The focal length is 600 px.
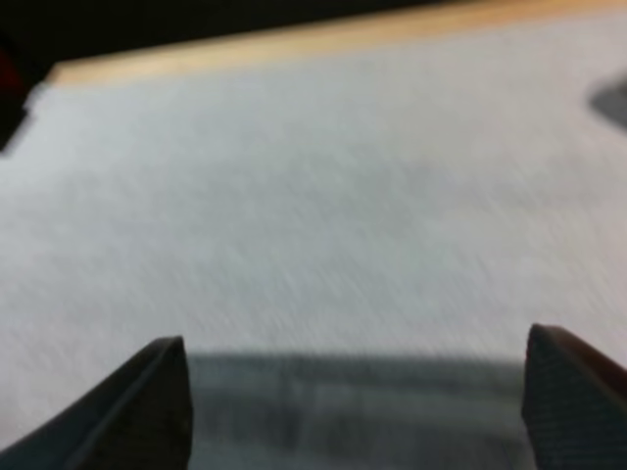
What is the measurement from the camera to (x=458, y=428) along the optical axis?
0.331m

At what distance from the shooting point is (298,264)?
43.3cm

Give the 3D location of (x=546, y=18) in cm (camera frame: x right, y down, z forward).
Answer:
(17.6, -17.7, 47.0)

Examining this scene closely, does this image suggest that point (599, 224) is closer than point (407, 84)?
Yes

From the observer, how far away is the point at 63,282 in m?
0.522

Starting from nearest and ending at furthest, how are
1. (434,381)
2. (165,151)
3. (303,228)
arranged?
(434,381), (303,228), (165,151)

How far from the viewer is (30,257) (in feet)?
1.831

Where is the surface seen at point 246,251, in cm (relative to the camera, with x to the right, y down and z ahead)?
(-5.7, 0.5, 46.0)

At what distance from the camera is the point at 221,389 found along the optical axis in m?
0.402

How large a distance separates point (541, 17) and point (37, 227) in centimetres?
48.6

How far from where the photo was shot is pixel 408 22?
53.0cm

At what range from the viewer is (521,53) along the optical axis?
46.0 centimetres

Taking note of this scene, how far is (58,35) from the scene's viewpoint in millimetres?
702

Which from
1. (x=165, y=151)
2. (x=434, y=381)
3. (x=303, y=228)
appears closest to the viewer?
(x=434, y=381)

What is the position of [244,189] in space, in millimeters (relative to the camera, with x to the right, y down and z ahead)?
(-64, -46, 498)

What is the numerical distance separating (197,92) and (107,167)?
0.380 feet

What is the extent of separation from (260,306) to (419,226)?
12.6 cm

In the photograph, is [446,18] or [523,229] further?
[446,18]

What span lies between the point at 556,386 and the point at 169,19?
0.667 metres

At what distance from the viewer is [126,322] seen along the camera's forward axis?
1.535 ft

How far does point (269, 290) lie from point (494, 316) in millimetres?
159

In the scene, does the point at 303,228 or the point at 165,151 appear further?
the point at 165,151

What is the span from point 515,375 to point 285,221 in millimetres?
206
